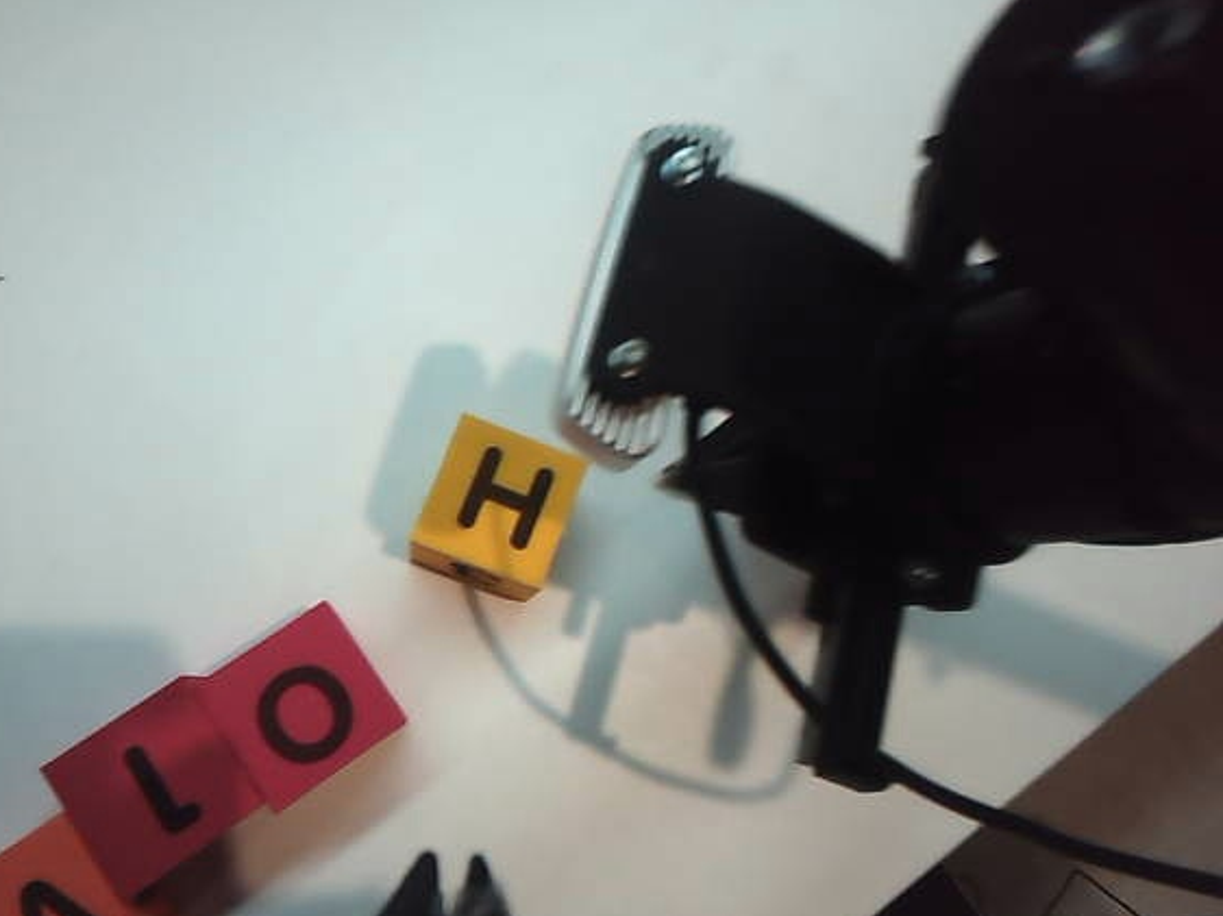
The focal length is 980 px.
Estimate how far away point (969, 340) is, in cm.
20.9
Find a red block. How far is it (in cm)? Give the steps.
Location: (301, 703)
Endpoints: (236, 749), (366, 661)
Size in the image = √((366 - 236)² + (749 - 661)²) = 157 px
Real size ≈ 5.0 cm
Depth = focal length × real size / size in the image = 980 × 5.0 / 157 = 31.2 cm
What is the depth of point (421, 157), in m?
0.429
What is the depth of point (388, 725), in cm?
33.4
